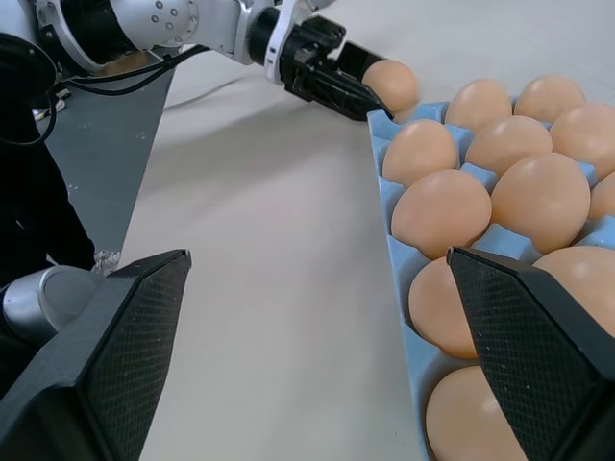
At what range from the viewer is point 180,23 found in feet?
0.940

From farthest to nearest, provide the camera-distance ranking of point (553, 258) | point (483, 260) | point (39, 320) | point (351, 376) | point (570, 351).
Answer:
point (39, 320)
point (351, 376)
point (553, 258)
point (483, 260)
point (570, 351)

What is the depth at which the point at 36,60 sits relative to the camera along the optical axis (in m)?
0.266

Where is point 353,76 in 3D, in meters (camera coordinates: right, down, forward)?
(0.044, -0.130, 0.320)

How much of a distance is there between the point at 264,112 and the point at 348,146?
10.7 cm

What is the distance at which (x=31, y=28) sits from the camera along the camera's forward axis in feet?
0.875

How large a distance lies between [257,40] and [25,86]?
0.576 feet

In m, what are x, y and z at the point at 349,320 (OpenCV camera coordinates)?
(0.025, 0.047, 0.196)

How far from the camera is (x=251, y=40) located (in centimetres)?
30.3

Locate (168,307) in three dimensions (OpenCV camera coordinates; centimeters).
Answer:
(-3.0, 1.8, 8.7)

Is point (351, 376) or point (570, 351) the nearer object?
point (570, 351)

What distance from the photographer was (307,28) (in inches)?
11.45

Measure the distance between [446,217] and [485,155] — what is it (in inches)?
2.18

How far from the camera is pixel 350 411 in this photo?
6.55 inches

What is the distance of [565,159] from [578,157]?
0.033 meters

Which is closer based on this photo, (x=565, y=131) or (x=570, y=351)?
(x=570, y=351)

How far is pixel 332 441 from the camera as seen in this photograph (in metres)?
0.160

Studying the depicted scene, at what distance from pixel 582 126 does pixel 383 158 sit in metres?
0.097

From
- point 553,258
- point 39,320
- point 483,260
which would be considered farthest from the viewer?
point 39,320

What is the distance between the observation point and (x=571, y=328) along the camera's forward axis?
2.44 inches

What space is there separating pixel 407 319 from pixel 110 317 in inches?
4.69

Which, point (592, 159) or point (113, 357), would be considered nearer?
point (113, 357)

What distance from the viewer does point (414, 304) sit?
0.480ft
